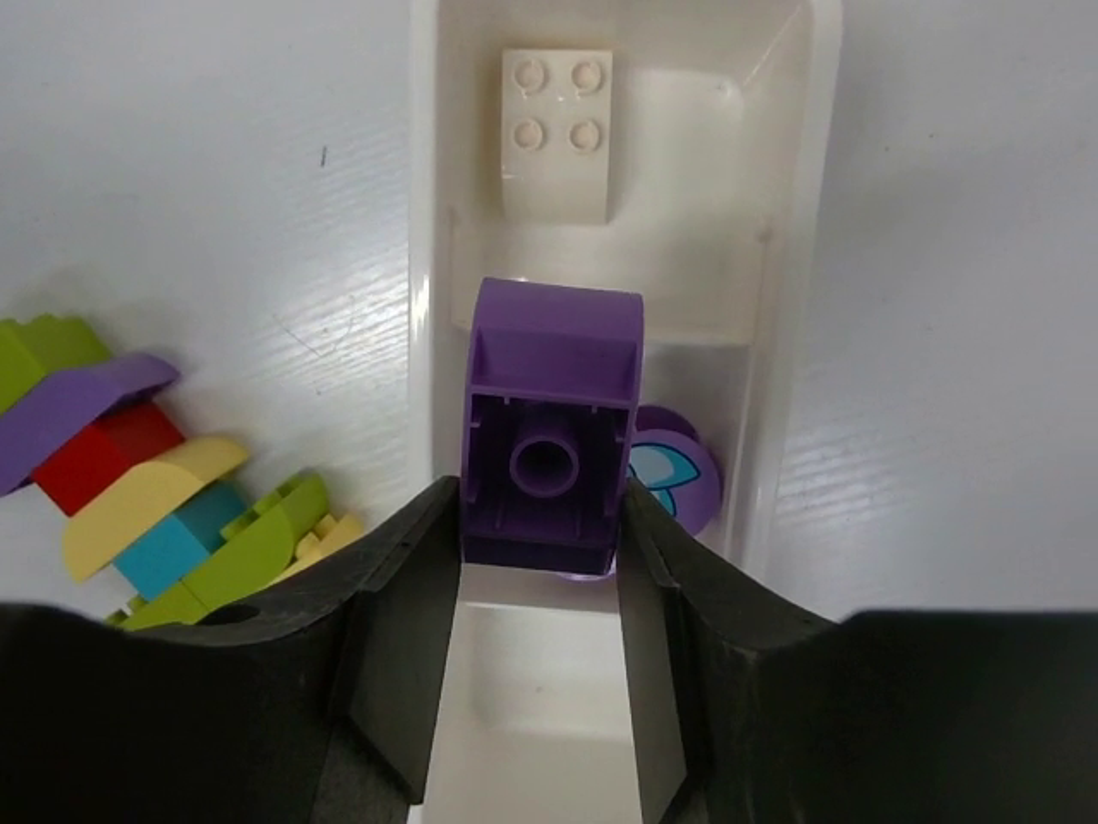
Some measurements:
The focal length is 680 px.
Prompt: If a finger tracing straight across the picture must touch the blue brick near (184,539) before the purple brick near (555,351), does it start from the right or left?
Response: left

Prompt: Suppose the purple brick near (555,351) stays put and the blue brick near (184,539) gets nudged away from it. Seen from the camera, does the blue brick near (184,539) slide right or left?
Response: left

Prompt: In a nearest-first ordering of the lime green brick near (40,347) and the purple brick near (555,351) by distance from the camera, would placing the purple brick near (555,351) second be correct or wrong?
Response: wrong

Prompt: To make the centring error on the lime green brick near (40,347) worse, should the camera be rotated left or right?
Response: right

